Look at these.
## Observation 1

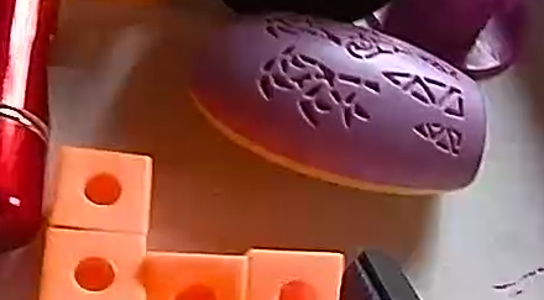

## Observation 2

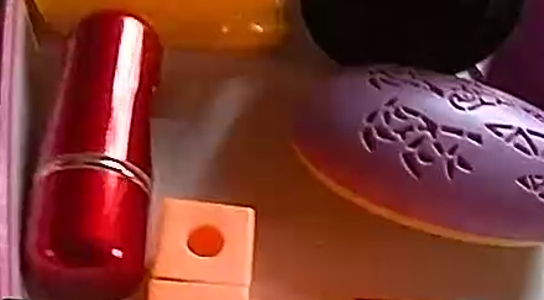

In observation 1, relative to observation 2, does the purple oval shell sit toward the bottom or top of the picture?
Top.
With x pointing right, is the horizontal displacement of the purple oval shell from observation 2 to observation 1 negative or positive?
Negative.
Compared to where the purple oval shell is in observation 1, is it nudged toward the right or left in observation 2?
Right.
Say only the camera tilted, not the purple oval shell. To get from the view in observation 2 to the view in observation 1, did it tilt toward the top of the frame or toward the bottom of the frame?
Toward the bottom of the frame.
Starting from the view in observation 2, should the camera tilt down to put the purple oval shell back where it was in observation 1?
Yes.
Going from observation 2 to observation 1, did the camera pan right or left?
Right.
